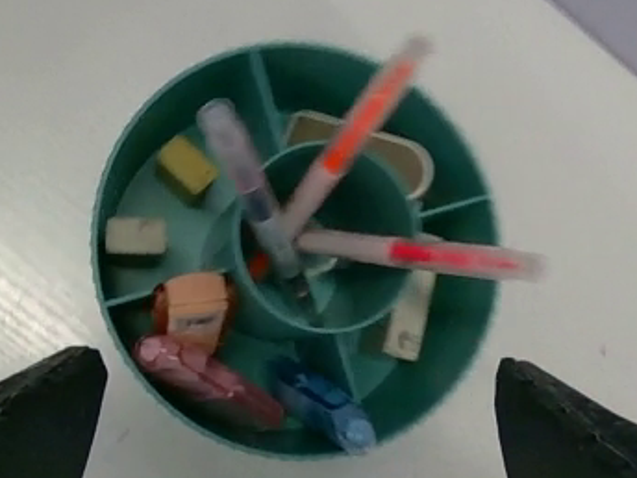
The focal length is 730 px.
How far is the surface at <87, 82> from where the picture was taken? 34.2 cm
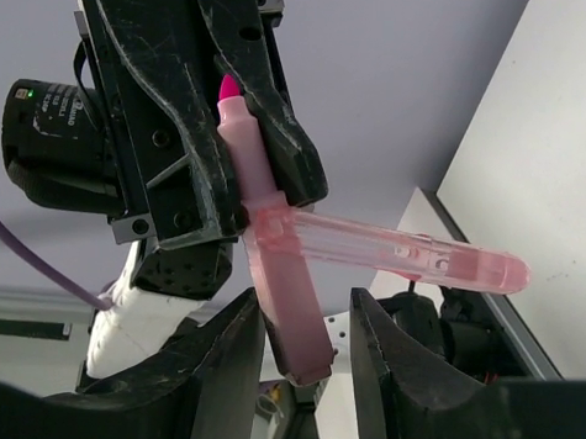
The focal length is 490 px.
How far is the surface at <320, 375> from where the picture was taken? 11.6 cm
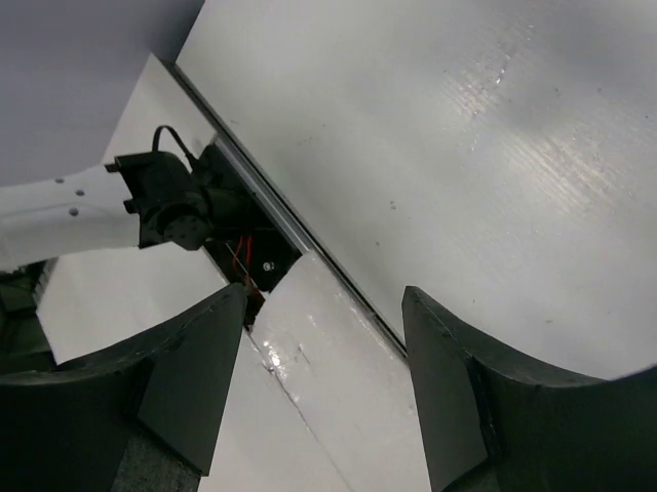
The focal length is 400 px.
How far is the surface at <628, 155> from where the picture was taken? 28.2 cm
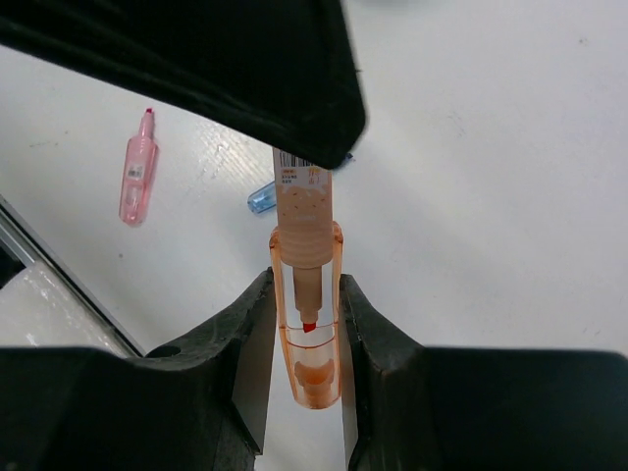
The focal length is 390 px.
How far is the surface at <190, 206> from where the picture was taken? 38.4 cm
